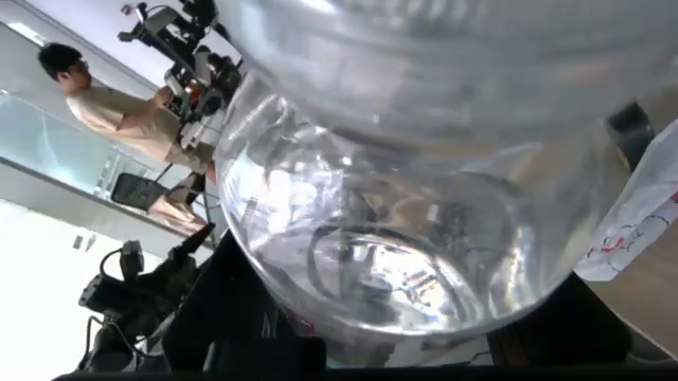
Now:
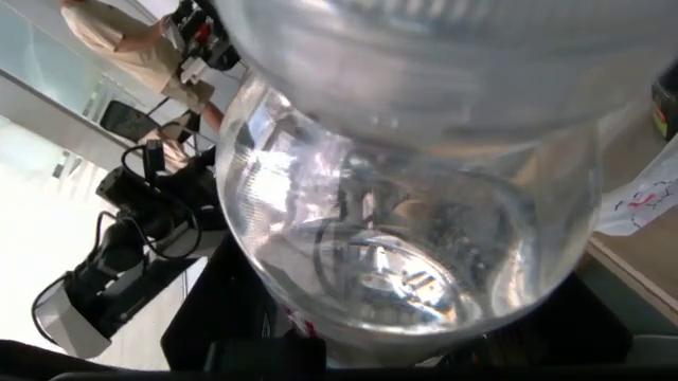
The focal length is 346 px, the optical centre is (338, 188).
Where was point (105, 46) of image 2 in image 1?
[108, 127]
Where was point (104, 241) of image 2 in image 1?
[93, 348]
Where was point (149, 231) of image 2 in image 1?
[137, 329]
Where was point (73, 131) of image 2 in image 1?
[86, 209]
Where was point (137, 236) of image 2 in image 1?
[121, 340]
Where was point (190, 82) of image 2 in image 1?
[190, 146]
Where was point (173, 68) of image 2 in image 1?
[173, 135]
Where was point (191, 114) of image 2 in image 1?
[195, 176]
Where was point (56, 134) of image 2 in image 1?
[70, 215]
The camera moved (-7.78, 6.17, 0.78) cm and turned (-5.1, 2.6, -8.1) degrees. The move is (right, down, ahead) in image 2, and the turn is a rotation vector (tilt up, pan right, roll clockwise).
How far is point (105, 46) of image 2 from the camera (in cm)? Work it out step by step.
Match in image 1: (108, 127)
Lens distortion: small
Without the rotation = (108, 127) rotated by (5.1, -2.6, 8.1) degrees = (92, 57)
Parallax in x = 92 − 105 = -13 px
Pixels from centre = 92 − 338 = -246 px
Depth = (focal length × move right − pixels from centre × move ahead) / parallax = (346 × (-7.78) − (-246) × 0.78) / (-13) = (-2691.88 − (-191.88)) / (-13) = -2500 / (-13) = 192.3 cm
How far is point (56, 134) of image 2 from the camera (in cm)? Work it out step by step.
Match in image 1: (70, 215)
Lens distortion: small
Without the rotation = (70, 215) rotated by (5.1, -2.6, 8.1) degrees = (44, 144)
Parallax in x = 44 − 56 = -12 px
Pixels from centre = 44 − 338 = -294 px
Depth = (focal length × move right − pixels from centre × move ahead) / parallax = (346 × (-7.78) − (-294) × 0.78) / (-12) = (-2691.88 − (-229.32)) / (-12) = -2462.56 / (-12) = 205.2 cm
